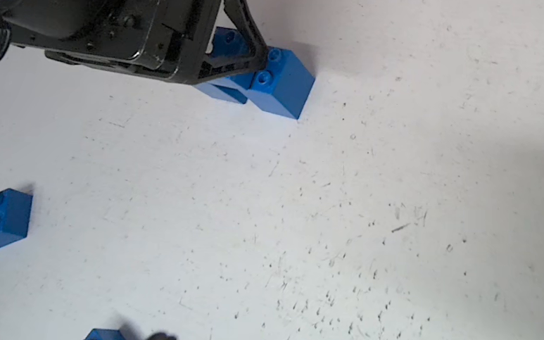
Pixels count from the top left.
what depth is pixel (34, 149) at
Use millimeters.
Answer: 459 mm
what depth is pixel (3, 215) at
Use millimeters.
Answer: 418 mm
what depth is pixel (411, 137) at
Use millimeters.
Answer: 297 mm
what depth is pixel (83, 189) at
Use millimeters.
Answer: 418 mm
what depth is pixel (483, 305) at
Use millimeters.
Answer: 247 mm
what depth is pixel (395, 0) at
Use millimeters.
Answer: 336 mm
